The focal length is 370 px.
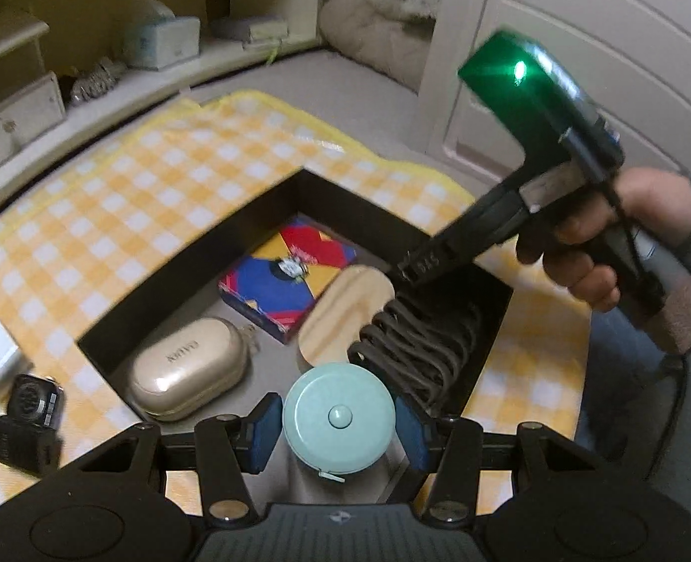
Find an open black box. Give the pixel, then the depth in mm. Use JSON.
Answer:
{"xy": [189, 249], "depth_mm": 209}

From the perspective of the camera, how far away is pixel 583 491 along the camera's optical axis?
56 mm

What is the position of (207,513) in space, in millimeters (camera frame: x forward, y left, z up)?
(56, 26, -43)

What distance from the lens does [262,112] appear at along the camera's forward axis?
39.0cm

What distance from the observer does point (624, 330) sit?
0.943ft

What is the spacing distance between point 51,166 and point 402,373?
1.512 ft

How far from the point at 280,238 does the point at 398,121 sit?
1.140ft

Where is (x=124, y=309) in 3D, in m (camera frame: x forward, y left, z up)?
(0.178, 0.121, -0.014)

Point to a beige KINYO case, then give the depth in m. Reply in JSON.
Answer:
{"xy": [185, 369], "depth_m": 0.185}

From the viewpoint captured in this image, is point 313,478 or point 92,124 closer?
point 313,478

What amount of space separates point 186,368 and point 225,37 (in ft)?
2.338

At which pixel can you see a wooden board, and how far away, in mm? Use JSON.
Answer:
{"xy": [345, 310], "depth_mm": 248}

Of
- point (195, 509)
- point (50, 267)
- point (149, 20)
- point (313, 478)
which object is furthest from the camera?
point (149, 20)

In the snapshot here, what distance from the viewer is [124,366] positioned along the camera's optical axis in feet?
0.638

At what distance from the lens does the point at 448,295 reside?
0.802 ft

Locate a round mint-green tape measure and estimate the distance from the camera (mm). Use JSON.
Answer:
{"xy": [340, 399], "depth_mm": 138}

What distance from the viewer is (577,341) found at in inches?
9.88

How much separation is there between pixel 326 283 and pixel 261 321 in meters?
0.053

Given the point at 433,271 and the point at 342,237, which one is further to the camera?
the point at 342,237

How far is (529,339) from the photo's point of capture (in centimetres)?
26.5

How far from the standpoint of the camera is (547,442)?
0.083m

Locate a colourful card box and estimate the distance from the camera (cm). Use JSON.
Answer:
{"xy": [285, 275], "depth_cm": 26.1}
